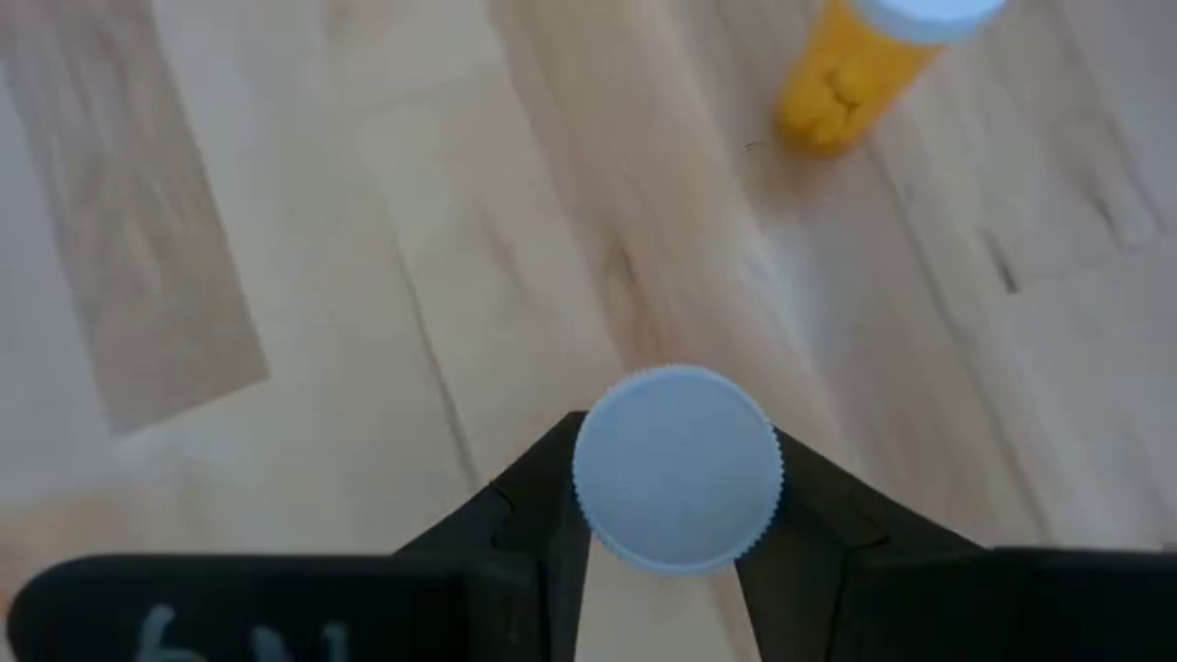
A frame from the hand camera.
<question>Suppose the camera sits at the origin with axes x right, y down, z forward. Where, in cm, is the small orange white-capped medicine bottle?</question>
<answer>[4.6, -4.8, 9.6]</answer>
